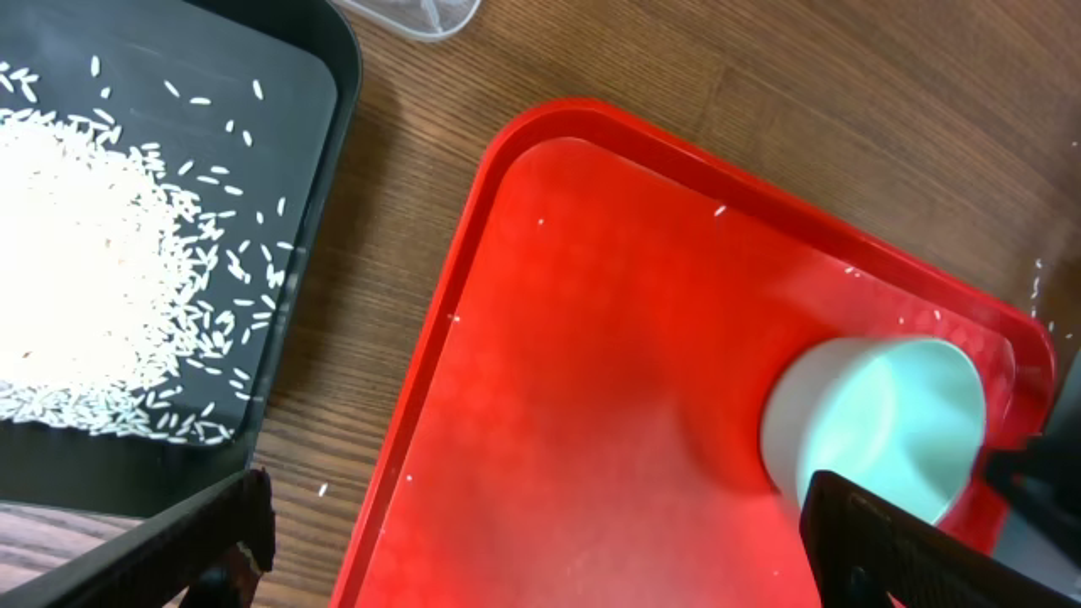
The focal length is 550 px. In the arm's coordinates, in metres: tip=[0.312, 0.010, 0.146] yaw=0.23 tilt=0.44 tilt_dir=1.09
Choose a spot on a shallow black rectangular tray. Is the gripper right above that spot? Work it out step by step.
Shallow black rectangular tray: at (323, 102)
Spot straight below the gripper: (437, 341)
Error right in the picture: about -0.043 m
Error up in the picture: about 0.097 m
Picture right, in the arm's axes = (cos(yaw), sin(yaw)) = (cos(0.23), sin(0.23)) = (0.974, 0.228)
Picture up, in the arm's axes = (-sin(yaw), cos(yaw)) = (-0.228, 0.974)
Move = error right * picture right + error up * picture up = -0.043 * (0.974, 0.228) + 0.097 * (-0.228, 0.974) = (-0.064, 0.085) m
Target = tip + move = (0.312, 0.010) + (-0.064, 0.085) = (0.248, 0.095) m
Distance to move = sqrt((-0.064)^2 + 0.085^2) = 0.106 m
Lined up (within 0.02 m)? 0.106 >= 0.02, so no
